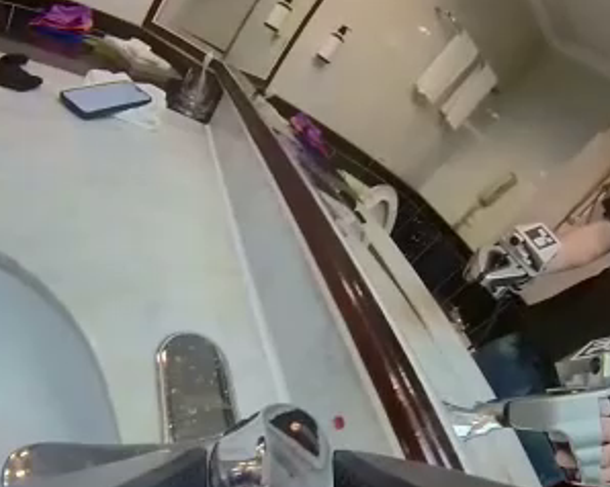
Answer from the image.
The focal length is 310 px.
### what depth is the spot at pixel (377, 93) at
134.5 centimetres, roughly.

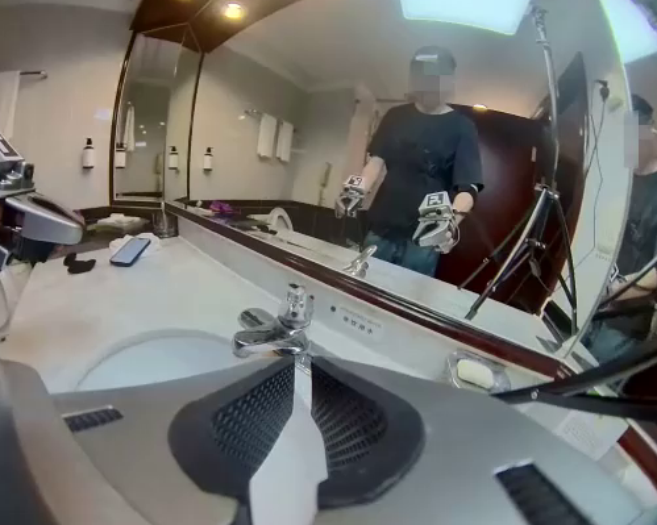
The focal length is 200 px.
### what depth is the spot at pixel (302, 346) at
32.3 centimetres, roughly.

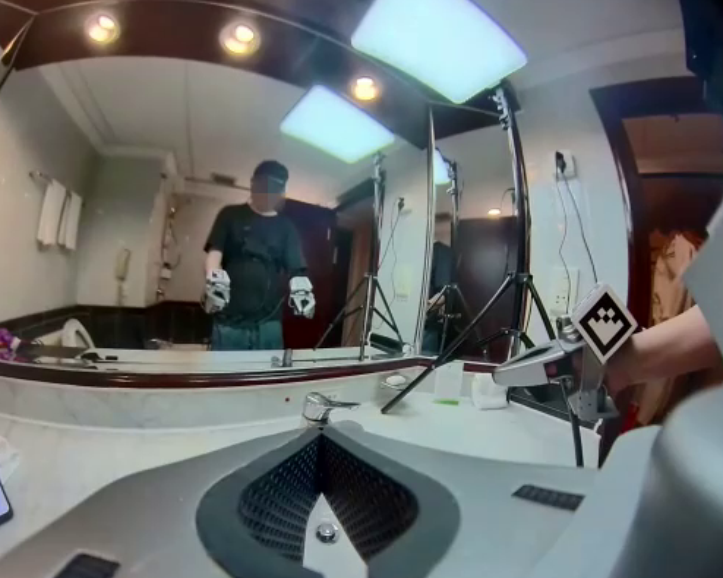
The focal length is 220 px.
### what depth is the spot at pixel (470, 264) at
99.2 centimetres, roughly.

